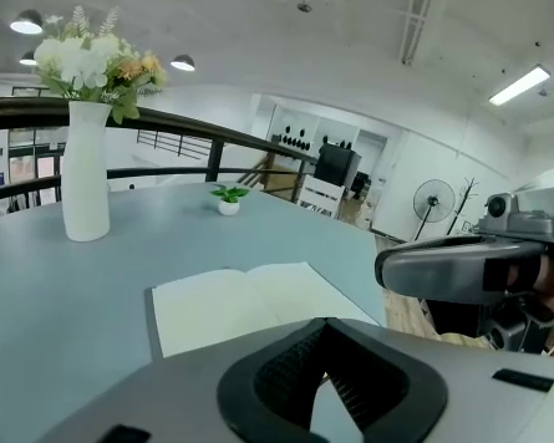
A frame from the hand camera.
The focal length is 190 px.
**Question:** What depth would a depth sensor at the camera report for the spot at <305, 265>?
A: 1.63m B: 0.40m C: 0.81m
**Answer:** B: 0.40m

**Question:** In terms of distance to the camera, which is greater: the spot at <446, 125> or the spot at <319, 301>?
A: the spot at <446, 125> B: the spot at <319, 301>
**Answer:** A: the spot at <446, 125>

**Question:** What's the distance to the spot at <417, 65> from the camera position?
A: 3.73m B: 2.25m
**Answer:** B: 2.25m

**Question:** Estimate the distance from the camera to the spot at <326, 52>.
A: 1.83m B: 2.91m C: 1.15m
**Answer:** B: 2.91m

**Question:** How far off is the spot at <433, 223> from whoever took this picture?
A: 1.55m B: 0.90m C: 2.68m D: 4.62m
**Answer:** C: 2.68m

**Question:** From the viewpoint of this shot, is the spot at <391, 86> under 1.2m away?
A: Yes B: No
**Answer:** B: No

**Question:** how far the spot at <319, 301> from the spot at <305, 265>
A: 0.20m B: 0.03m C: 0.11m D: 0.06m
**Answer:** C: 0.11m

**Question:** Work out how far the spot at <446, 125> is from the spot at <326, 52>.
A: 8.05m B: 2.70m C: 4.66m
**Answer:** B: 2.70m

